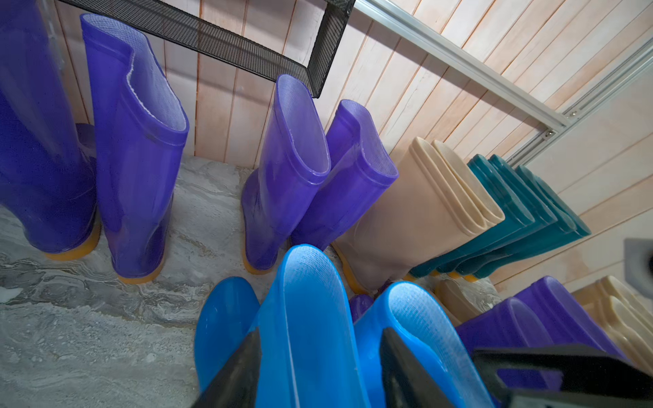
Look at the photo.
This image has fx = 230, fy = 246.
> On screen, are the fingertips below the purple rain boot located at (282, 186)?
Yes.
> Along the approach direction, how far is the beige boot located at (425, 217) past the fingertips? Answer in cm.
21.7 cm along the approach axis.
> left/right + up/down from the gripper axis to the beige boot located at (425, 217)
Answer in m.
The gripper should go 0.146 m right and 0.067 m down.
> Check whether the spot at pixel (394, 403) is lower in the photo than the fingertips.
Yes.
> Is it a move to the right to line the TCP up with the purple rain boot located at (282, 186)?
No
